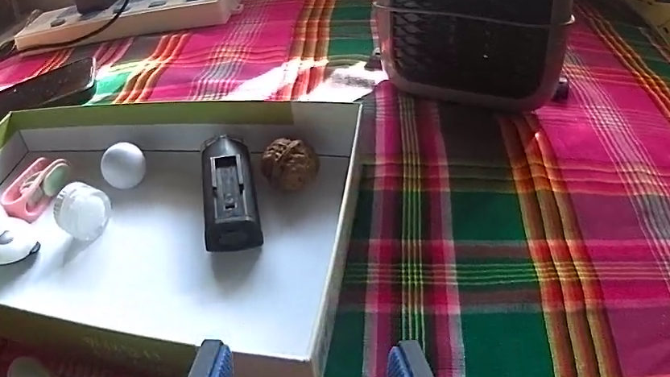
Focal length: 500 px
Prompt: Using depth, how far is the ball located at (x=123, y=163) from the power strip located at (x=204, y=3)?
Options: 24.2 cm | 3.0 cm | 12.1 cm | 6.0 cm
Response: 24.2 cm

Prompt: How far is the power strip from where the picture was taken?
Options: 69.7 cm | 42.3 cm
Response: 42.3 cm

Prompt: Ignore everything else; how wide is the walnut located at (x=289, y=163)?
Options: 2.8 cm | 1.3 cm | 0.6 cm
Response: 2.8 cm

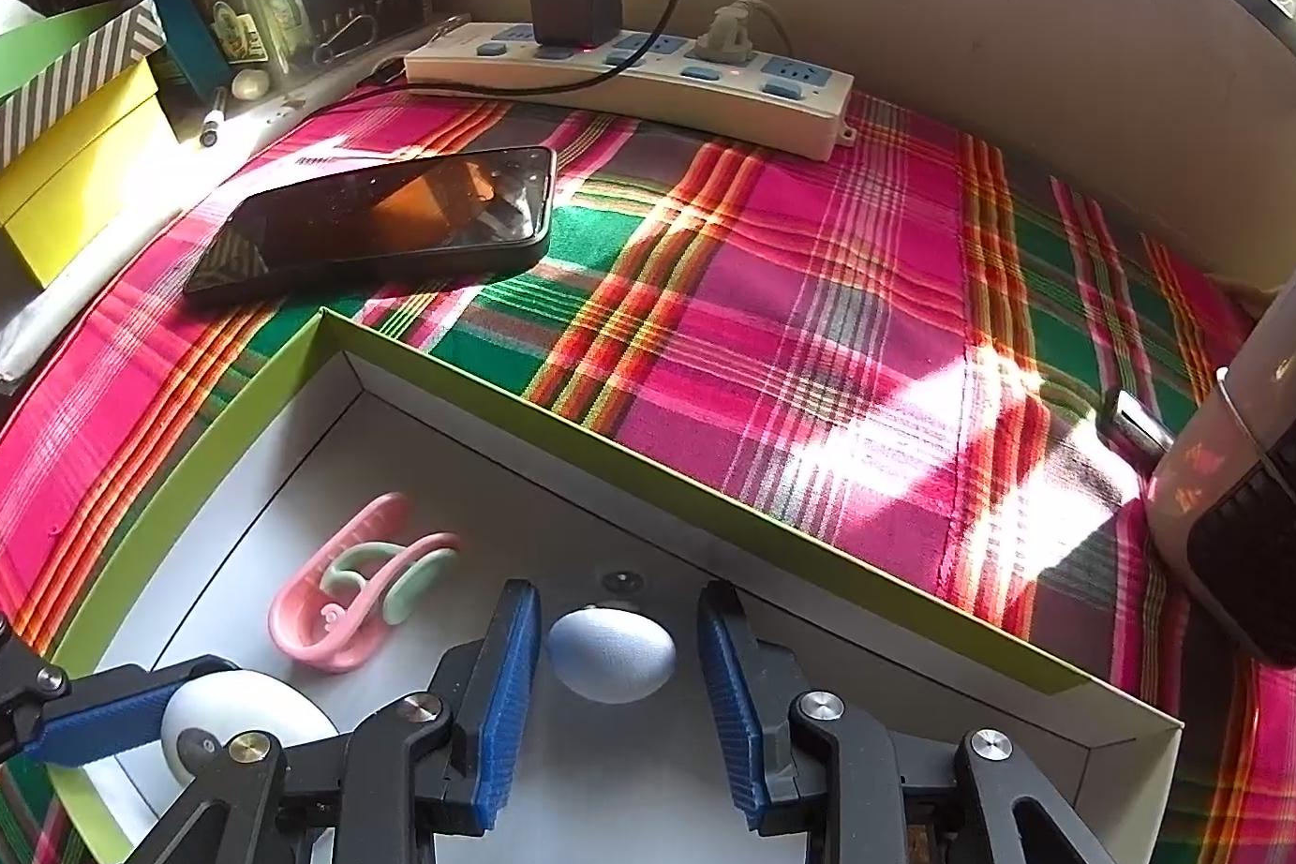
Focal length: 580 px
Prompt: How far is the pale blue-grey egg located at (x=609, y=654) from where the picture was taken?
Options: 4.0 cm | 10.3 cm | 6.5 cm | 16.5 cm
Response: 10.3 cm

Prompt: Ignore everything else; how wide is the pale blue-grey egg located at (x=609, y=654)?
Response: 2.5 cm

